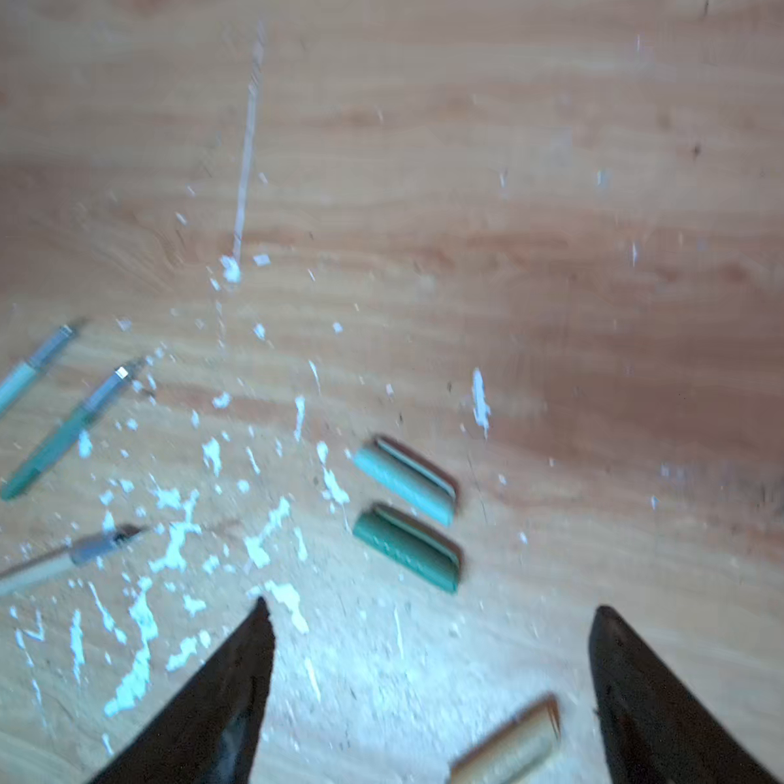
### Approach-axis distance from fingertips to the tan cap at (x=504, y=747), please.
Around 1.8 in forward.

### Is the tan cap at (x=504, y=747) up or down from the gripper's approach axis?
Shift down.

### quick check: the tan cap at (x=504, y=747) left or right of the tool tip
Easy: right.

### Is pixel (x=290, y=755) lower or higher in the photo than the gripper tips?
In the photo, pixel (x=290, y=755) appears lower than the gripper tips.

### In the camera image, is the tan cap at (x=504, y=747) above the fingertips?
No.

